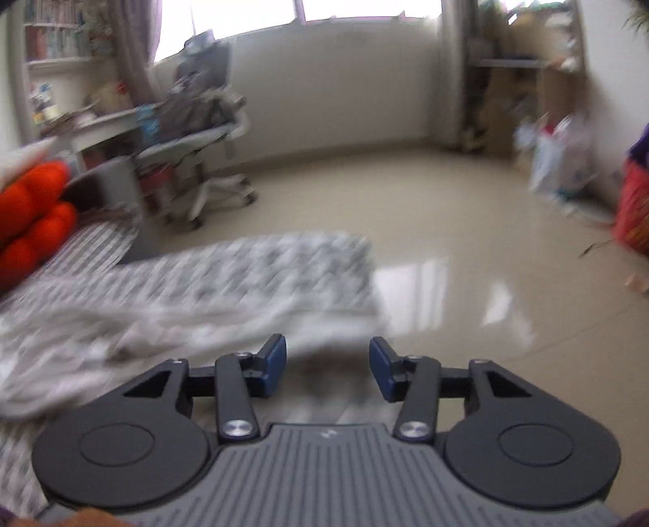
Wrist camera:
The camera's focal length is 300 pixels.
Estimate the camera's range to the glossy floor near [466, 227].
109.7cm

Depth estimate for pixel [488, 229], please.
106.0cm

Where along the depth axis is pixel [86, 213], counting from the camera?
66.4cm

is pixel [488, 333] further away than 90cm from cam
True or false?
false

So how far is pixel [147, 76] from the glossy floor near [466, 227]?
217.7cm

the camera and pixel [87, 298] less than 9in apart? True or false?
false

